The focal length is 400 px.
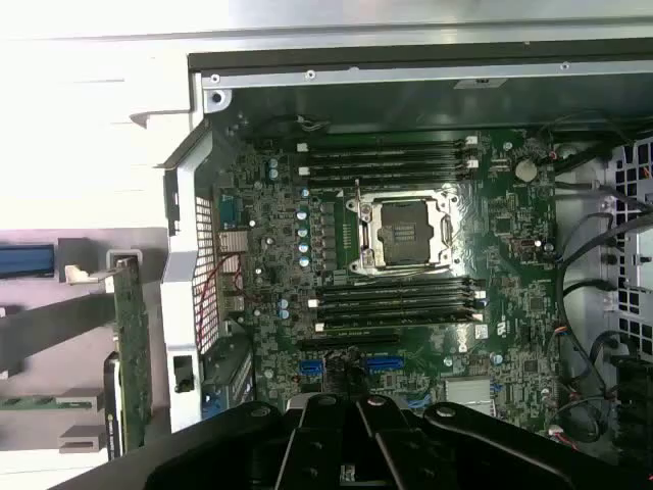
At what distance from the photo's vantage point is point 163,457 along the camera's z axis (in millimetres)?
80

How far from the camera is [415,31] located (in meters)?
0.370

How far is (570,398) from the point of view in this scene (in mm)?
372

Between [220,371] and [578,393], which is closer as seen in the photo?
[220,371]

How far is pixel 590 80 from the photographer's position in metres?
0.227

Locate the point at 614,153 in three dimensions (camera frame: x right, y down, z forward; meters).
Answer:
(0.273, -0.091, 0.375)

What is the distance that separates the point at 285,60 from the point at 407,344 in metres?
0.263

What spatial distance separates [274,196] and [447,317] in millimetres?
190

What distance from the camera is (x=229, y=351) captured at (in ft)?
1.024

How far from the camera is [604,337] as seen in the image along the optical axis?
364 mm

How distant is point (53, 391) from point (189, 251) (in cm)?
26.8

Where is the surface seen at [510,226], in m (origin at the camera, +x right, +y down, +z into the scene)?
(0.170, -0.022, 0.367)

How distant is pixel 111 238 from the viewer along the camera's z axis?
1.218 feet

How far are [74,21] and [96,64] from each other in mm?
43

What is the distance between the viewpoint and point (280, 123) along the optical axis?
30.8 centimetres

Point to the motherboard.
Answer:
(409, 296)

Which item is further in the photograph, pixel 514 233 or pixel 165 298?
pixel 514 233

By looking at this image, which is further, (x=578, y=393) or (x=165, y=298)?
(x=578, y=393)

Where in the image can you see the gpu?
[131, 352]
